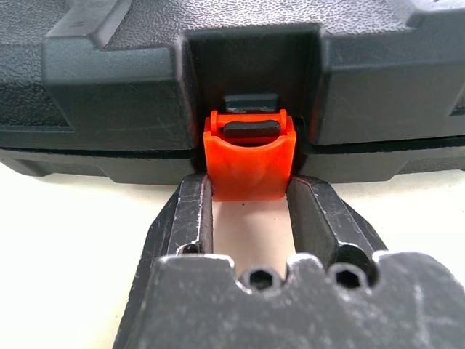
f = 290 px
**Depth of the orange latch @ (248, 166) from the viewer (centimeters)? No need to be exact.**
9

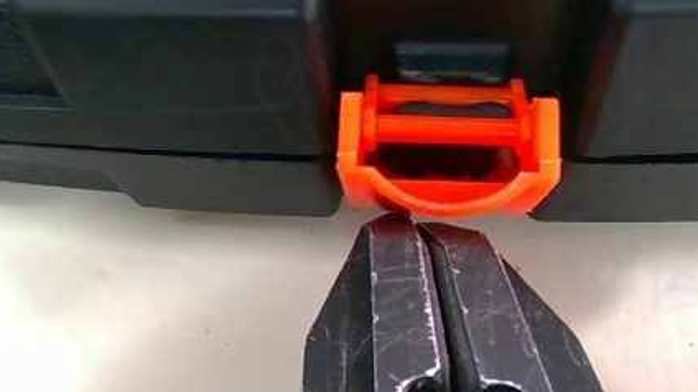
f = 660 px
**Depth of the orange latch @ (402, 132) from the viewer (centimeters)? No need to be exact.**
8

